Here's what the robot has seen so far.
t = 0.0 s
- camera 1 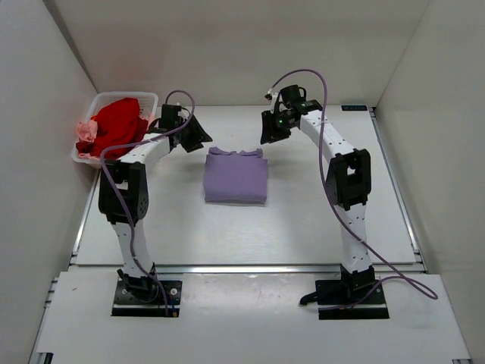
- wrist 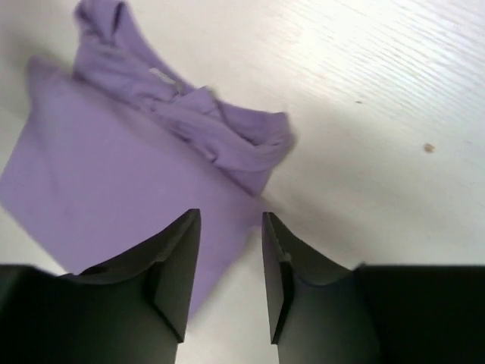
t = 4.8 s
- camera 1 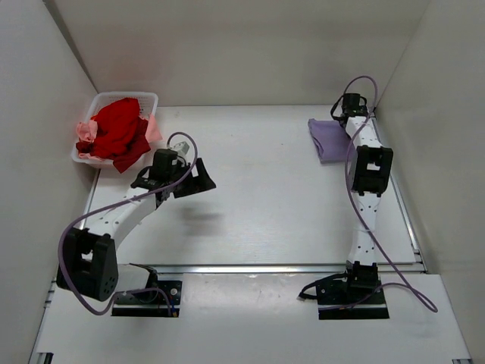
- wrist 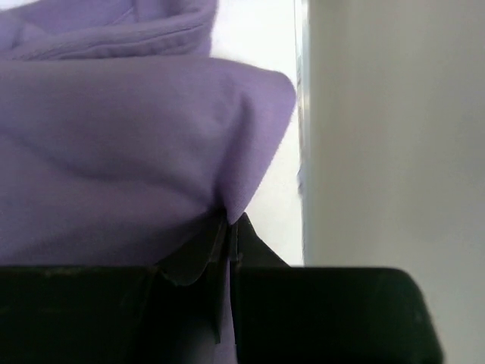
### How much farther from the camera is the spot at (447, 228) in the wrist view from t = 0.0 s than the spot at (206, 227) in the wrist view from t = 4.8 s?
3.6 inches

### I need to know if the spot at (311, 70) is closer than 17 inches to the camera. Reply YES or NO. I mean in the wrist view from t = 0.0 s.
YES

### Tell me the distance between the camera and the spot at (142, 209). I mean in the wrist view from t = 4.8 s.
5.5 inches

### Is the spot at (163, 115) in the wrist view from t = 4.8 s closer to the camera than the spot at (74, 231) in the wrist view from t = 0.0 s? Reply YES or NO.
YES

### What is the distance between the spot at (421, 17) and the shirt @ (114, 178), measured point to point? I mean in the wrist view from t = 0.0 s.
10.1 inches

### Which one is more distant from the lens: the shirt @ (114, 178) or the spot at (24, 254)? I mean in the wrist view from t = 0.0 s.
The spot at (24, 254)

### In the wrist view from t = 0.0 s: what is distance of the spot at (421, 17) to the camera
7.3 inches

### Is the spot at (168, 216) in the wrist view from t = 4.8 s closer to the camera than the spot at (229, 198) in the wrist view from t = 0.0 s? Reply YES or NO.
YES

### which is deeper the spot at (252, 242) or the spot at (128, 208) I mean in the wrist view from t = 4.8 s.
The spot at (128, 208)

